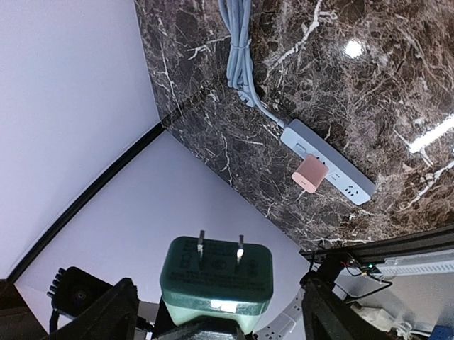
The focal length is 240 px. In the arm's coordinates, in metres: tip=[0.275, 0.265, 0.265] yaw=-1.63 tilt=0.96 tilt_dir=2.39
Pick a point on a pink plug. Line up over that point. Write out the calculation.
Pink plug: pixel (311, 173)
Where the gripper would land: (221, 293)
Error right in the image ~ -0.003 m
Error up in the image ~ -0.206 m, after correcting for the viewing angle (in raw pixels, the point is above the landing spot)
Image right, in the arm's axes = (cos(yaw), sin(yaw)) = (cos(-1.63), sin(-1.63)) = (-0.059, -0.998)
Image up, in the arm's axes = (-sin(yaw), cos(yaw)) = (0.998, -0.059)
Move = error right * image right + error up * image up = -0.003 * (-0.059, -0.998) + (-0.206) * (0.998, -0.059) = (-0.205, 0.015) m
Target = tip + move = (0.275, 0.265) + (-0.205, 0.015) = (0.070, 0.280) m
Distance to move = sqrt((-0.205)**2 + 0.015**2) = 0.206 m
Already lined up (within 0.02 m)? 0.206 >= 0.02, so no
